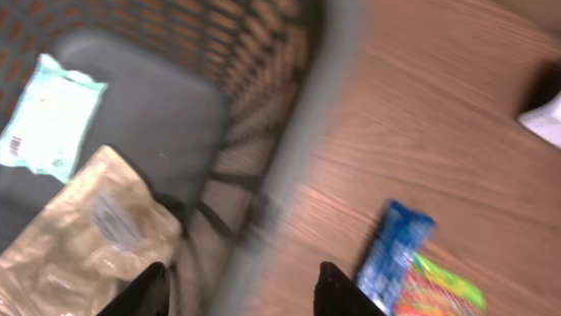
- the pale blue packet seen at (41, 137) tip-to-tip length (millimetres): 125
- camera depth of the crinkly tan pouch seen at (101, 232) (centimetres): 35
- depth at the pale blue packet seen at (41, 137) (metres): 0.36
